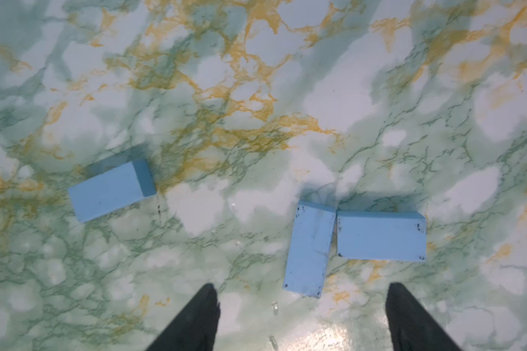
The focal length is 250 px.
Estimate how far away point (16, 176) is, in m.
0.219
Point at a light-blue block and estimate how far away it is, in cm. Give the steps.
Position in the image: (122, 186)
Edge pixels: (73, 205), (150, 174)
Size in pixels = √((150 - 73)² + (205 - 174)²) = 83 px
Physical size ≈ 6.3 cm
Depth = focal length · physical size / size in pixels = 250 · 6.3 / 83 = 19.0 cm
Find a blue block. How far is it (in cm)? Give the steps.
Position in the image: (388, 236)
Edge pixels: (337, 235), (426, 236)
Size in pixels = √((426 - 337)² + (236 - 235)²) = 89 px
Physical size ≈ 6.0 cm
Depth = focal length · physical size / size in pixels = 250 · 6.0 / 89 = 16.9 cm
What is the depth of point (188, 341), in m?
0.074
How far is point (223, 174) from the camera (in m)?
0.202
